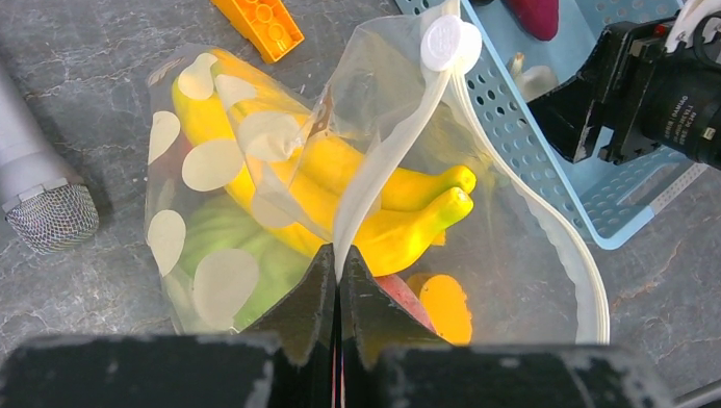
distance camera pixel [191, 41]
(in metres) About 0.330 metres.
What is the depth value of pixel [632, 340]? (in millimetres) Approximately 455 millimetres.
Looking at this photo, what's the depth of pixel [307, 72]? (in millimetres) It's about 360 millimetres away.
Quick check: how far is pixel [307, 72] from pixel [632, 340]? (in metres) ~0.407 metres
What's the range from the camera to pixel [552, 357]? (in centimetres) Maybe 3.3 centimetres.
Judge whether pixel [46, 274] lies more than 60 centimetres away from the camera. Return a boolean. false
